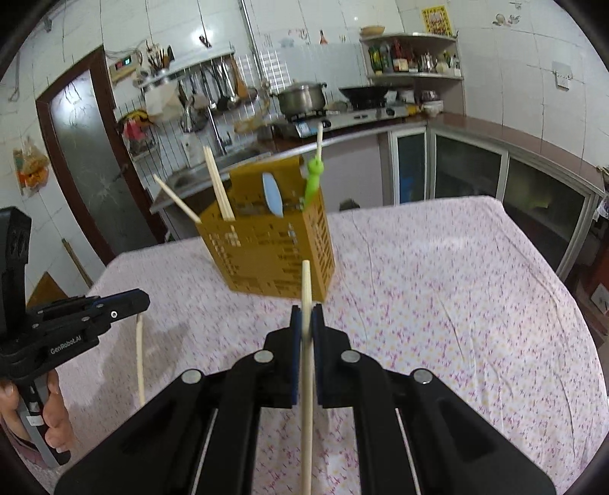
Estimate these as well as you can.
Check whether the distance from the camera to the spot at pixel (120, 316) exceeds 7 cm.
yes

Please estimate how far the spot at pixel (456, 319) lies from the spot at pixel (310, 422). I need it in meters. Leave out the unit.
0.212

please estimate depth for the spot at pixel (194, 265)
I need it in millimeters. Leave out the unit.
421

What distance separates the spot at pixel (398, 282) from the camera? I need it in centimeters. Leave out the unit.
28.9

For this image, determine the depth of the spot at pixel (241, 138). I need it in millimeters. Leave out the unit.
1304

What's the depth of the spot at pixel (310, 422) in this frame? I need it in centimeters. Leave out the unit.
9.4

